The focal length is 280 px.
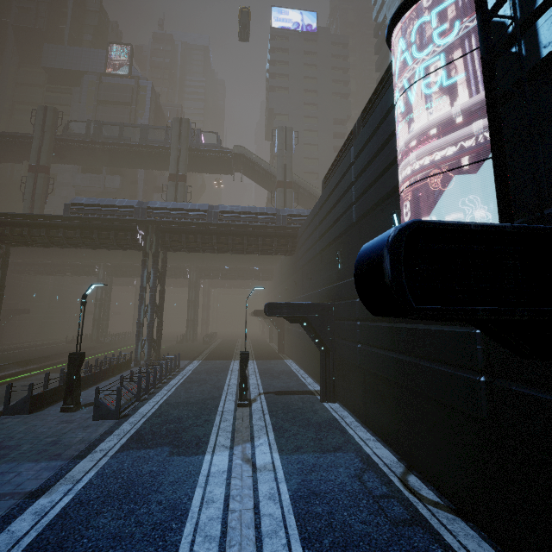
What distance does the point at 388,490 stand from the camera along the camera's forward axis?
6820mm

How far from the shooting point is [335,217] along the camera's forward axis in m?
14.6

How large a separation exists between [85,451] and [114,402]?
11.5 feet

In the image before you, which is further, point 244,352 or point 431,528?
point 244,352

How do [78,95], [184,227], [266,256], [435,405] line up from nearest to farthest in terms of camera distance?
[435,405]
[184,227]
[266,256]
[78,95]

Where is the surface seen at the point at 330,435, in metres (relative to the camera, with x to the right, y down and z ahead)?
(1.96, 5.74, 9.90)

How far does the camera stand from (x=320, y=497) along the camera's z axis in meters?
6.53

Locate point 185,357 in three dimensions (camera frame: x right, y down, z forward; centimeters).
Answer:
(-915, 827, 2802)

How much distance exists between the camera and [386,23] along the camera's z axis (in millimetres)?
38812

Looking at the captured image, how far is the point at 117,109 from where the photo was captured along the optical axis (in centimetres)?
5009

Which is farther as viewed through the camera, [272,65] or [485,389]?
[272,65]

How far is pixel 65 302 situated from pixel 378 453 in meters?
63.5

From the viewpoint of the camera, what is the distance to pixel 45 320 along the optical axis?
48375mm

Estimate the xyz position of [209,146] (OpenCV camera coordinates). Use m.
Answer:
(-9.41, -18.27, 38.84)

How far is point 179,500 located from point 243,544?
2035 millimetres

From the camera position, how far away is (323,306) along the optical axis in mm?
14211

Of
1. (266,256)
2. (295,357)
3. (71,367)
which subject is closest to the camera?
(71,367)

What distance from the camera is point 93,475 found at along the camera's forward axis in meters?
7.31

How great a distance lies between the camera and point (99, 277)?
138ft

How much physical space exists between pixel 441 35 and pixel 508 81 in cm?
306

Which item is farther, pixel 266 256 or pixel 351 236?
pixel 266 256

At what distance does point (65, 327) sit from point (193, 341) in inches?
1221

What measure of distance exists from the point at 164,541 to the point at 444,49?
40.2 feet
